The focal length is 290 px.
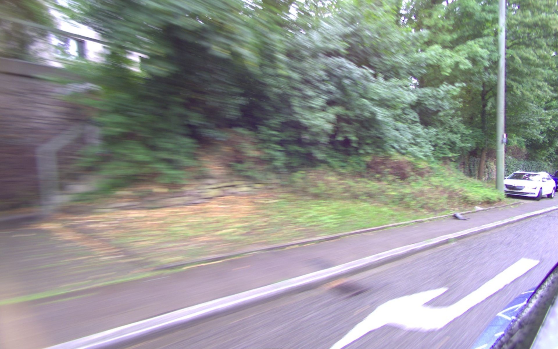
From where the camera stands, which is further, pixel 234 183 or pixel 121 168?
pixel 234 183

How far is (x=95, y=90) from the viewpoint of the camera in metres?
6.90

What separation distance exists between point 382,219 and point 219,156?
444cm

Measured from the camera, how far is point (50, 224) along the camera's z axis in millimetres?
5693

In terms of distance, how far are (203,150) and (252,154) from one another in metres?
1.31

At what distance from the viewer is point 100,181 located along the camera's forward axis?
6037 millimetres

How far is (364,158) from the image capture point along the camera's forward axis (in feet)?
33.2

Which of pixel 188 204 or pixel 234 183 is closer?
pixel 188 204

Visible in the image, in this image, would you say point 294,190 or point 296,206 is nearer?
point 296,206

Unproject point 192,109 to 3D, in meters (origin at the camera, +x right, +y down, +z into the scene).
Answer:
(-1.88, -1.35, 6.58)

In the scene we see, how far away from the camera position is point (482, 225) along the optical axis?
775 cm

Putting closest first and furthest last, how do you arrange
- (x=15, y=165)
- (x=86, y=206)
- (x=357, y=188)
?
(x=86, y=206)
(x=15, y=165)
(x=357, y=188)

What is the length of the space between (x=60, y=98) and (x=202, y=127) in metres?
2.92

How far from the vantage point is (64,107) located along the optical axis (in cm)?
722

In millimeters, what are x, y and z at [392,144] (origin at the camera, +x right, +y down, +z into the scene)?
(4506, -1002, 11055)

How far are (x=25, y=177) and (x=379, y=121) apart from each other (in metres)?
10.2

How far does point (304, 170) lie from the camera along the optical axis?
869 cm

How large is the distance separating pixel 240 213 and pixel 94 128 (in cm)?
412

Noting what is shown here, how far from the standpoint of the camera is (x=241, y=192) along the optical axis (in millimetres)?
7646

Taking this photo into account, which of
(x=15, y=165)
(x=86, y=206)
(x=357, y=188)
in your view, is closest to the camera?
(x=86, y=206)

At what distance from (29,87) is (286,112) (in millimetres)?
6262

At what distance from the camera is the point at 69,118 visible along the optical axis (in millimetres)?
7287

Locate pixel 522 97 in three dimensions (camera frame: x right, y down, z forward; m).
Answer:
(12.46, -3.56, 14.55)
